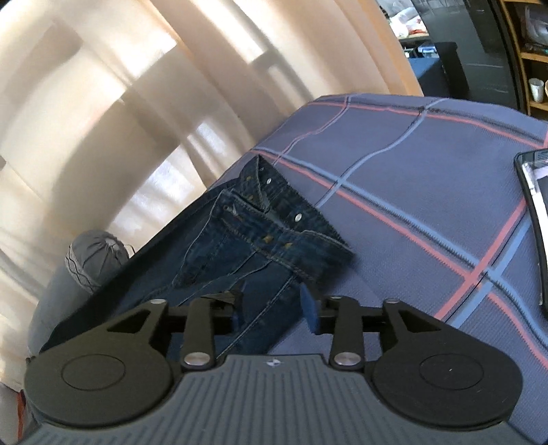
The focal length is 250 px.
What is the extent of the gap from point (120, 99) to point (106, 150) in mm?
115

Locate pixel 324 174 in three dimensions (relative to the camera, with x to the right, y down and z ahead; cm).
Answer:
(5.4, -6.1, 28.9)

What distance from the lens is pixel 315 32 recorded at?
0.418 meters

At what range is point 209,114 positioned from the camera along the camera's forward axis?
484 millimetres

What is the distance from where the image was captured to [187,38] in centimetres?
37.3

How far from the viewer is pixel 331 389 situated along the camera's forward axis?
0.155 ft

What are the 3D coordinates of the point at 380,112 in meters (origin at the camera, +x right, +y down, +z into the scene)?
(0.142, -0.159, 0.309)

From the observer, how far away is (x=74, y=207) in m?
0.466

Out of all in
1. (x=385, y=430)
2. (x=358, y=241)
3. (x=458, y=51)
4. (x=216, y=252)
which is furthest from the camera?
(x=458, y=51)

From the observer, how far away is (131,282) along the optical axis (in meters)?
0.431

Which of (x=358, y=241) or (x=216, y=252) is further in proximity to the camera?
(x=216, y=252)

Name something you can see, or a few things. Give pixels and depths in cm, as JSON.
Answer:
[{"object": "jeans", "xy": [247, 236], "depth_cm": 26.6}, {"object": "bed", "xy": [411, 164], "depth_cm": 21.5}]

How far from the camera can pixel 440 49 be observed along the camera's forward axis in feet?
2.892

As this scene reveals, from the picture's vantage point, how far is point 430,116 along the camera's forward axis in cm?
23.8

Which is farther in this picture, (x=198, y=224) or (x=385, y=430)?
(x=198, y=224)

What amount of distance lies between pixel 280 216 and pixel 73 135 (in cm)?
50.9

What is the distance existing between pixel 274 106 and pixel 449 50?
119.4 cm

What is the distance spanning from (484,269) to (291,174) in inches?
10.39
